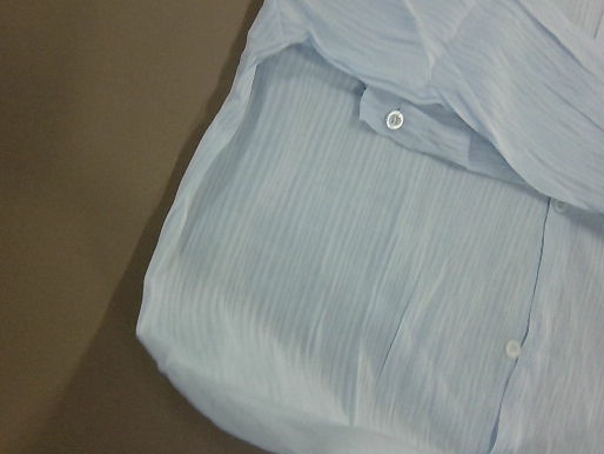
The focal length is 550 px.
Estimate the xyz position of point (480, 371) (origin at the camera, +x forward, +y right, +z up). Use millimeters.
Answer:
(387, 123, -100)

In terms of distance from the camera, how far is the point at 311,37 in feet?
1.136

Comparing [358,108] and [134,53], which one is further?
[358,108]

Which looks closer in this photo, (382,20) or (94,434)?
(94,434)

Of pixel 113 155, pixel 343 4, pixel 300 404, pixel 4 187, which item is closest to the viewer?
pixel 4 187

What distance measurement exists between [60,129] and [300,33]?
0.514ft

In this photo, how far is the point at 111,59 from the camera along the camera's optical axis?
0.313 metres

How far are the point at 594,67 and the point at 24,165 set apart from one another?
42.2 centimetres

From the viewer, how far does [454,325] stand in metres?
0.381

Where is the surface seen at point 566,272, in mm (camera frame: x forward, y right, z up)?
(418, 199, -34)

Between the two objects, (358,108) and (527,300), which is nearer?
(358,108)

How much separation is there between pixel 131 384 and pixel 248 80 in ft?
0.629

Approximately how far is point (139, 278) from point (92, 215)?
0.146 ft

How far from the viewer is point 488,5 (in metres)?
0.407

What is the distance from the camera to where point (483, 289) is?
1.285ft

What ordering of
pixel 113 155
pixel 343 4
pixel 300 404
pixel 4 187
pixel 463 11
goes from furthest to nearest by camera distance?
1. pixel 463 11
2. pixel 343 4
3. pixel 300 404
4. pixel 113 155
5. pixel 4 187

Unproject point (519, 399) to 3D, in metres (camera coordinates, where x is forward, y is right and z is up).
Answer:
(0.398, 0.155, -0.122)

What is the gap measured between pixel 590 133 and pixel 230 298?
0.311 metres

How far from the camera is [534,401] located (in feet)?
1.320

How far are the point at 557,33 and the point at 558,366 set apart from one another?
0.836 feet

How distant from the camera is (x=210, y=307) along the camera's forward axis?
319mm

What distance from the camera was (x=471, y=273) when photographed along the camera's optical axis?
39.0 centimetres

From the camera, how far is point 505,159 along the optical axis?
0.402m
